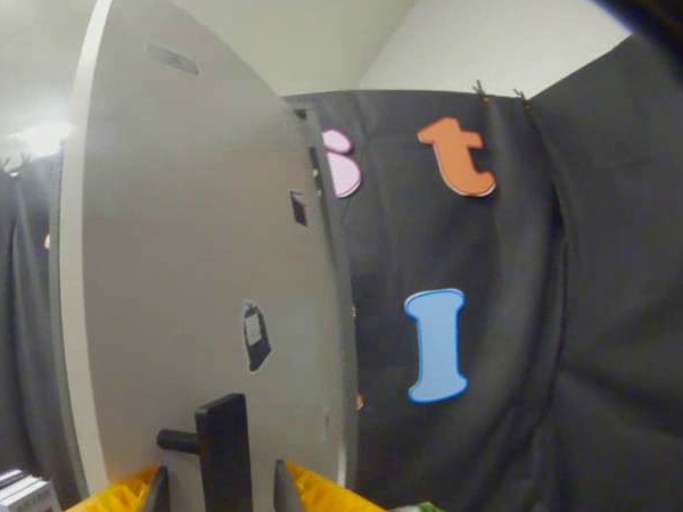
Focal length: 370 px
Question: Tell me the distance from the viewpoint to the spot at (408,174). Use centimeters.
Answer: Looks like 96.6cm.

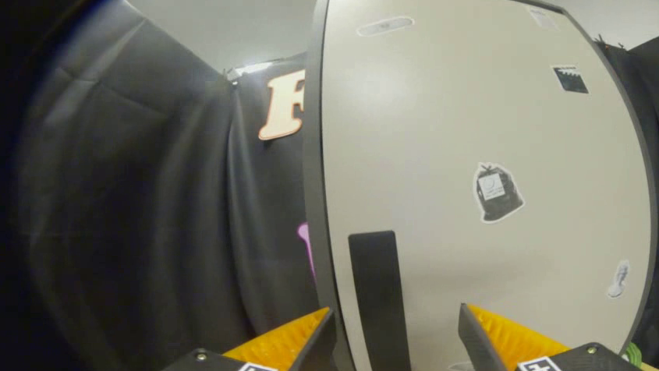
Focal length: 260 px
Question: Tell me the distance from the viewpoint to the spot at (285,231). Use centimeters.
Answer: Looks like 82.0cm.

